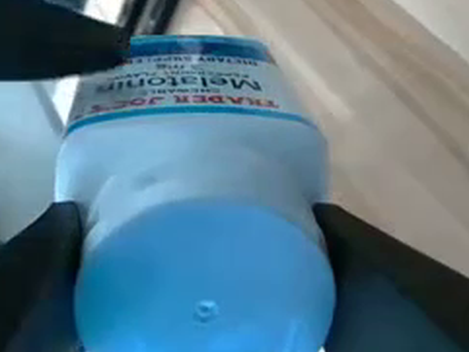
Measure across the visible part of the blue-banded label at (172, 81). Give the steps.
Physical size ~ 4.0 cm
Edges: (80, 85), (281, 77)
Size in pixels = sqrt((281 - 80)**2 + (85 - 77)**2) = 201 px
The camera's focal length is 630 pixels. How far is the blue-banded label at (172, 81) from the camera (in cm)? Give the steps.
Depth = focal length * physical size / size in pixels = 630 * 4.0 / 201 = 12.5 cm
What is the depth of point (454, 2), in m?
0.426
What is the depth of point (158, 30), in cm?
71.5
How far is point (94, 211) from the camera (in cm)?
10.1
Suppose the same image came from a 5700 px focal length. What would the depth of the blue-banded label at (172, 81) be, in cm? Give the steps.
Depth = focal length * physical size / size in pixels = 5700 * 4.0 / 201 = 113.4 cm
